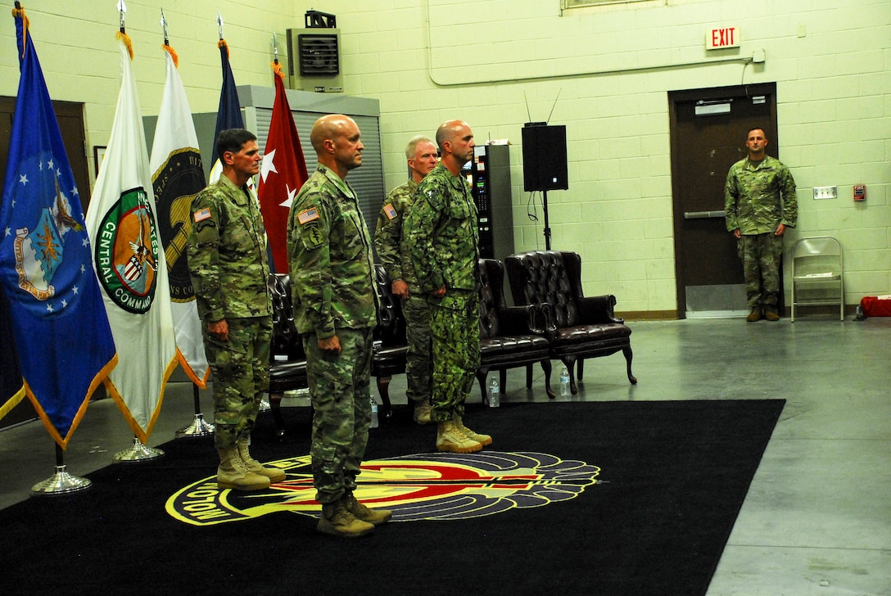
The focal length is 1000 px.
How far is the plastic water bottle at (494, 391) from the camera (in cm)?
663.3
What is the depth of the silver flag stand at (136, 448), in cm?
574.6
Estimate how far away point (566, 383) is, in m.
6.906
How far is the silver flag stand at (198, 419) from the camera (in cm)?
634.4
